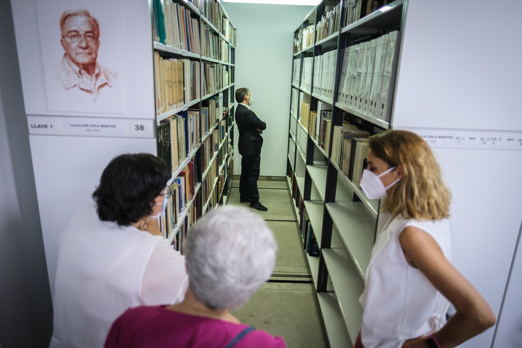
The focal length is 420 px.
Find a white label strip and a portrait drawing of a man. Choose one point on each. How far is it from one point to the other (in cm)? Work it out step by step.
White label strip: at (90, 126), depth ≈ 215.6 cm
Portrait drawing of a man: at (82, 54), depth ≈ 206.4 cm
Difference in the image plane ≈ 34.1 cm
Depth difference = 215.6 - 206.4 = 9.2 cm
Distance = √(difference in the image plane² + depth difference²) = √(34.1² + 9.2²) = 35.3 cm
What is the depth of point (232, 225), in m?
1.24
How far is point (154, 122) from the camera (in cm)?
216.4
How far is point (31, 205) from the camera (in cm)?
240.3
